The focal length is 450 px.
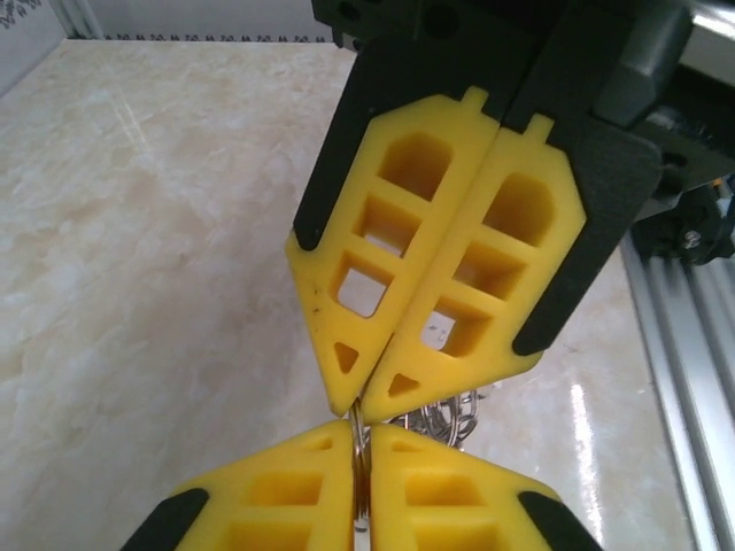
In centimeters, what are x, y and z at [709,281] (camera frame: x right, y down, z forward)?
(26.5, 0.2, 33.9)

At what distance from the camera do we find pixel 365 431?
0.088m

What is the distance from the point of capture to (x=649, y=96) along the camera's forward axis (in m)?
0.068

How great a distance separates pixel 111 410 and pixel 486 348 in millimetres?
305

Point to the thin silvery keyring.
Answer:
(362, 428)

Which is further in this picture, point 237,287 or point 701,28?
point 237,287

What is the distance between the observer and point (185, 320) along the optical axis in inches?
13.64

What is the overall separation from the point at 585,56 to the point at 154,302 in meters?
0.355

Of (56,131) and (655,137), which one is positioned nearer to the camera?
(655,137)

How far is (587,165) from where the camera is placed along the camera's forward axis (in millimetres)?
72

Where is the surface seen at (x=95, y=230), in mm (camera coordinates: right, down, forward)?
(-243, -45, 412)

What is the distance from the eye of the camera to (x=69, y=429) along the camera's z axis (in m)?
0.299

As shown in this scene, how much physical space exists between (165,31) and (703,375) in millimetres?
813

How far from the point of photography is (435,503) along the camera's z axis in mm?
73

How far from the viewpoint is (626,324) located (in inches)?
12.65

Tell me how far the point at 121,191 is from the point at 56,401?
0.218m

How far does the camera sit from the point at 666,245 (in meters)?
0.350

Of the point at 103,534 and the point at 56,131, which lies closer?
the point at 103,534
